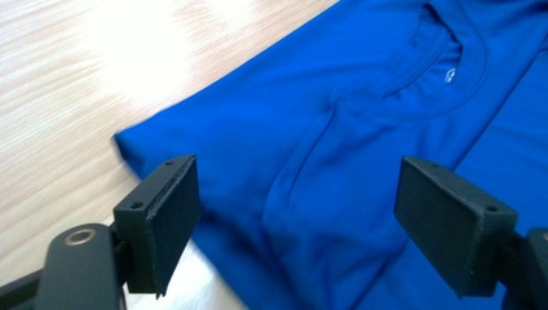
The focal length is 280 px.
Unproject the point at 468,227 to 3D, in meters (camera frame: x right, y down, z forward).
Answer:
(0.046, 0.017, 0.066)

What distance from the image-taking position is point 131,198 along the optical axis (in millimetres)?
68

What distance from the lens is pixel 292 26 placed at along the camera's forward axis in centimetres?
22.7

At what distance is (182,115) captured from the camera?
174mm

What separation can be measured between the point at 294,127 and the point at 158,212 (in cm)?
11.1

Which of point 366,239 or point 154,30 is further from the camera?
point 154,30

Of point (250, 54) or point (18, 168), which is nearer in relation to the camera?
point (18, 168)

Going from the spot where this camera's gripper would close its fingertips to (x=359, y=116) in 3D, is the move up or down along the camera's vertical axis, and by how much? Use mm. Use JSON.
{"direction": "up", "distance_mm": 31}

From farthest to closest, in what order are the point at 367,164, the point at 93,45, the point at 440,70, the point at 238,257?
the point at 93,45 > the point at 440,70 > the point at 367,164 > the point at 238,257

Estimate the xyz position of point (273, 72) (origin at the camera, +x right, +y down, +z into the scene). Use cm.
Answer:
(-0.1, -5.7, 19.5)

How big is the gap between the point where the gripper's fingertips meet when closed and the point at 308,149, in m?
0.05

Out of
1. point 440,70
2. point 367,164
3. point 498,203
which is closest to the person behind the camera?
point 498,203

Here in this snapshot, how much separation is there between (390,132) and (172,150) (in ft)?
0.41

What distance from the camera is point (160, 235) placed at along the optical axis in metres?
0.07

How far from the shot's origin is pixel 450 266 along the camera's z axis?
0.07 meters

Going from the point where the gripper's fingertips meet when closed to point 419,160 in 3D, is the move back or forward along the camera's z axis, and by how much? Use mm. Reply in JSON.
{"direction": "back", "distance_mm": 22}

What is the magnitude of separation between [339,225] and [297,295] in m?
0.04

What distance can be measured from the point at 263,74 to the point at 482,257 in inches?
6.40

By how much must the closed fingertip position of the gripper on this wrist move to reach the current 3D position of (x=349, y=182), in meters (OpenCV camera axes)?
(0.030, 0.007, 0.033)

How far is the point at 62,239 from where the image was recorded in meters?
0.06

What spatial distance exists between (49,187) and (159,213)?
12.5 centimetres

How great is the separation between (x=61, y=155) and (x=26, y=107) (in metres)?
0.06

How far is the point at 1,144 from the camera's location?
0.17 m

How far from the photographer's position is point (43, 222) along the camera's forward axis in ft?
0.46

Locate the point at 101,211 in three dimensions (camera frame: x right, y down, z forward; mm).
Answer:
(-88, 29, 142)

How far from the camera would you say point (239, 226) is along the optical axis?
135mm

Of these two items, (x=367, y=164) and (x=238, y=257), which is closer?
(x=238, y=257)
